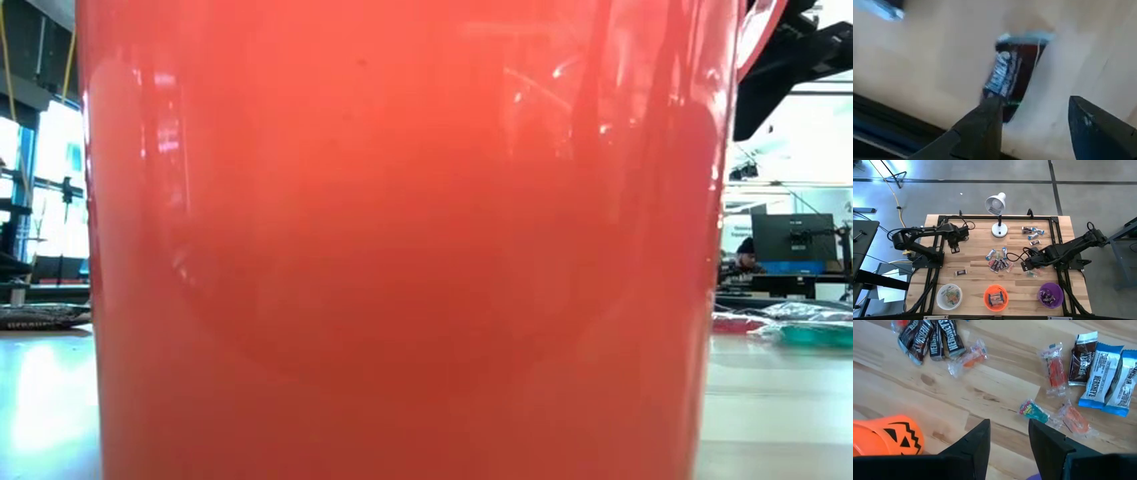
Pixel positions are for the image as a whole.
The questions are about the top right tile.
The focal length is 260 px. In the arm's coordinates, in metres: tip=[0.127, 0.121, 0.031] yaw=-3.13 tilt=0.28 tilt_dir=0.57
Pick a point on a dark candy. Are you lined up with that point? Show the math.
Dark candy: pixel (1012, 70)
Going straight down, the gripper lands at: (1051, 55)
Offset right in the image: about -0.020 m
Offset up in the image: about -0.003 m
Image right, in the arm's axes = (cos(yaw), sin(yaw)) = (cos(-3.13), sin(-3.13)) = (-1.000, -0.012)
Image up, in the arm's axes = (-sin(yaw), cos(yaw)) = (0.012, -1.000)
Move = offset right * image right + offset up * image up = -0.020 * (-1.000, -0.012) + (-0.003) * (0.012, -1.000) = (0.020, 0.003) m
Target = tip + move = (0.127, 0.121) + (0.020, 0.003) = (0.147, 0.124) m
Length of the move = sqrt(0.020^2 + 0.003^2) = 0.02022 m
Lined up (within 0.02 m)? 0.02022 >= 0.02, so no
